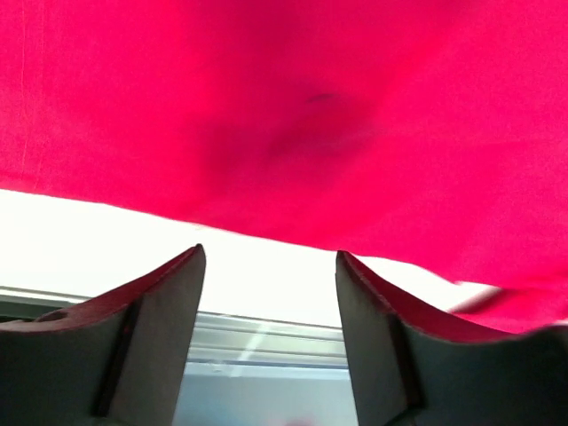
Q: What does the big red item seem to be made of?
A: fabric
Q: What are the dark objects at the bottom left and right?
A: gripper fingers
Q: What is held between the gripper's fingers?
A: nothing
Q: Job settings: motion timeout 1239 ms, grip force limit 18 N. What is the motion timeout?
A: 1239 ms
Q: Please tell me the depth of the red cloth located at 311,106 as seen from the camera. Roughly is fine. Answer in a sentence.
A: The depth of the red cloth located at 311,106 is 18 centimetres.
